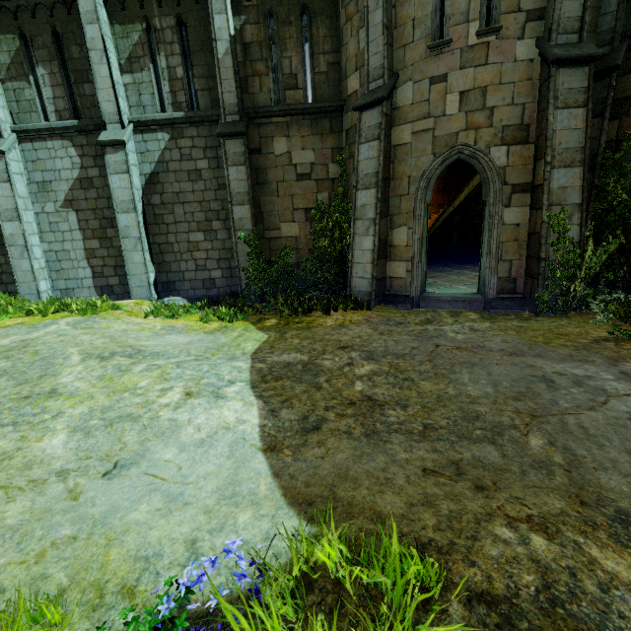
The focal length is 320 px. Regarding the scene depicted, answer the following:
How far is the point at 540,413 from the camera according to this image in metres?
3.73

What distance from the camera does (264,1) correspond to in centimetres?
907

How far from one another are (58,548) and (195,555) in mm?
949

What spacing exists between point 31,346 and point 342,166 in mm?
9159

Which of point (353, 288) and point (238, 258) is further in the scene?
point (238, 258)

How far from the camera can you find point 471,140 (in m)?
7.55

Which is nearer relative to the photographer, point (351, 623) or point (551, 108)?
point (351, 623)

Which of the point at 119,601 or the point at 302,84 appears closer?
the point at 119,601

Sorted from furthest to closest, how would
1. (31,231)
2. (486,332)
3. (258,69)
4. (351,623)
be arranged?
(31,231) > (258,69) > (486,332) > (351,623)

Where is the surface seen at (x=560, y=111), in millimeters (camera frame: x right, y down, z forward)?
(5196, -4318, 6691)

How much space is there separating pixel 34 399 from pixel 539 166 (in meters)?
10.2

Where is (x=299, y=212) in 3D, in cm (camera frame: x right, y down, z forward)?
(-53, -339, 1037)

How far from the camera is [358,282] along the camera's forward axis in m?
9.16

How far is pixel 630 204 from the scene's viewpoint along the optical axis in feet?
23.2

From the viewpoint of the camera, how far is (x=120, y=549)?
225cm

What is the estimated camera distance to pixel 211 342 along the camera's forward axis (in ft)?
22.2

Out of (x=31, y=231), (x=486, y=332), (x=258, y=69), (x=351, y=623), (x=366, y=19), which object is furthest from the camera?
(x=31, y=231)

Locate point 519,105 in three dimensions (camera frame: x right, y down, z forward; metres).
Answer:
(4.65, -4.79, 7.21)

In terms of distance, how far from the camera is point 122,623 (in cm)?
184

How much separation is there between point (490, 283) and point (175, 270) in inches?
379

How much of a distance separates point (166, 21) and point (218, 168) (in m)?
4.12

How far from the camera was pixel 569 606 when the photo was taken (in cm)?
165

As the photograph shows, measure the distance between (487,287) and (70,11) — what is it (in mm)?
14044
